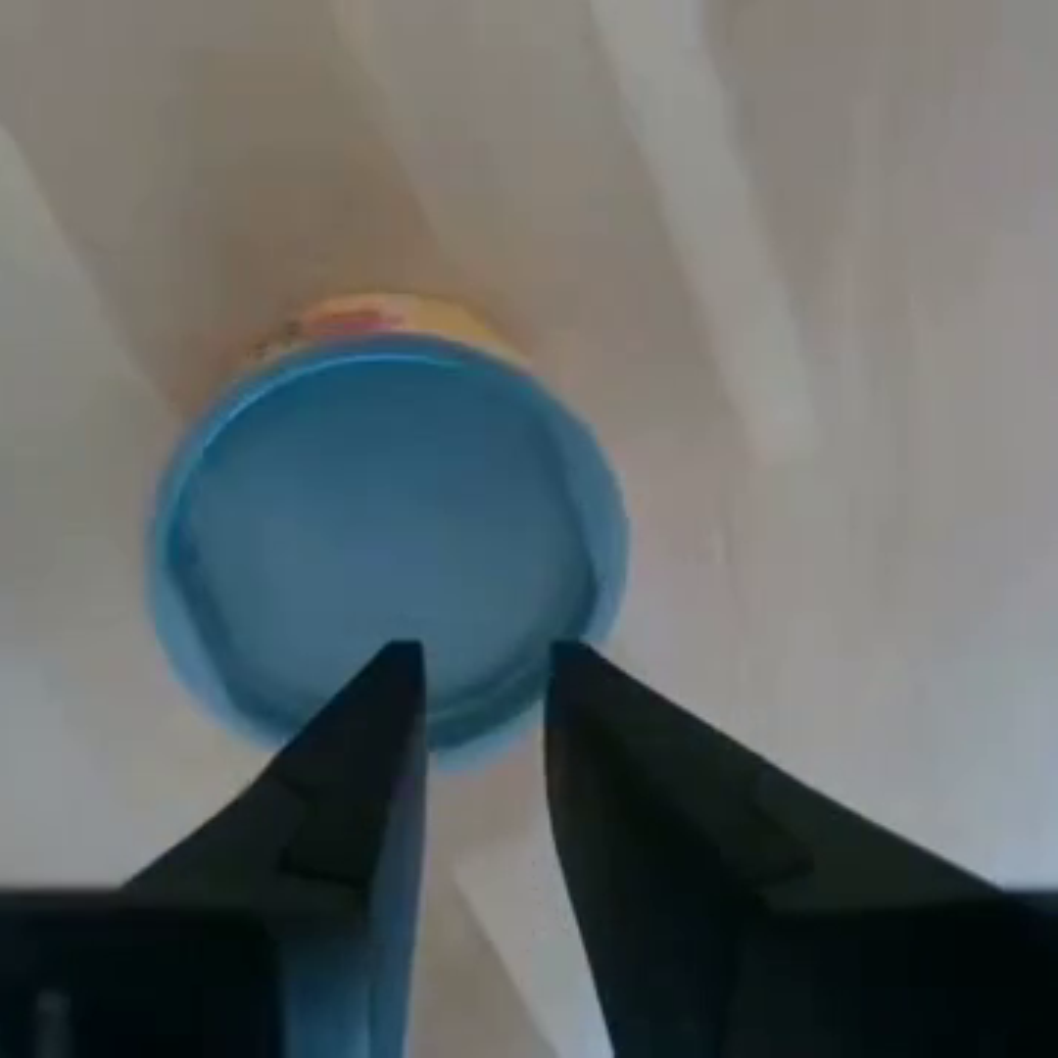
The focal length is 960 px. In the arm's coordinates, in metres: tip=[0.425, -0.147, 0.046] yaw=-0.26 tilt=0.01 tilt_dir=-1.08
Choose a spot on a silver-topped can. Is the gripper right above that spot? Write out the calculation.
Silver-topped can: pixel (392, 545)
Where the gripper would land: (460, 557)
Gap right in the picture ≈ -0.011 m
Gap up in the picture ≈ 0.002 m
Picture right, in the arm's axes = (cos(yaw), sin(yaw)) = (cos(-0.26), sin(-0.26)) = (0.966, -0.257)
Picture up, in the arm's axes = (-sin(yaw), cos(yaw)) = (0.257, 0.966)
Move = gap right × picture right + gap up × picture up = -0.011 × (0.966, -0.257) + 0.002 × (0.257, 0.966) = (-0.010, 0.005) m
Goal = tip + move = (0.425, -0.147) + (-0.010, 0.005) = (0.415, -0.142) m
Length of the move = √((-0.010)² + 0.005²) = 0.011 m
Lined up (within 0.02 m)? 0.011 < 0.02, so yes
